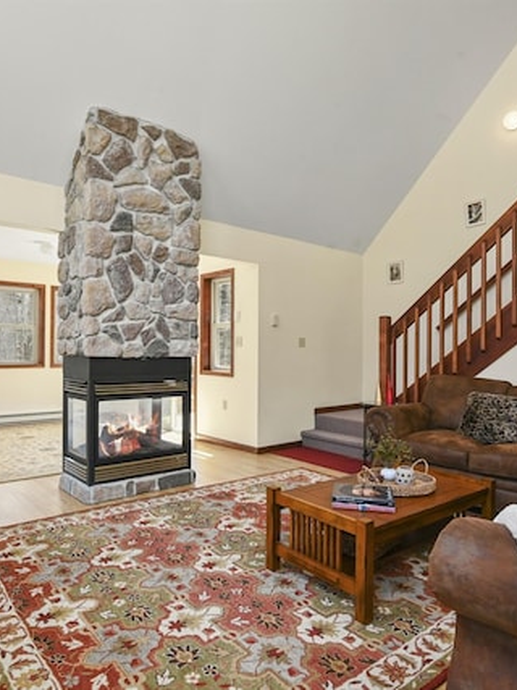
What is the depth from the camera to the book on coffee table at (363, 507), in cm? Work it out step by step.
Opposite edges: (331, 505), (395, 509)
Real size parallel to the image plane ≈ 30.0 cm
Apparent size = √((395 - 331)² + (509 - 505)²) = 64 px
Focal length ≈ 500 px
Depth = focal length × real size / apparent size = 500 × 30.0 / 64 = 234.4 cm
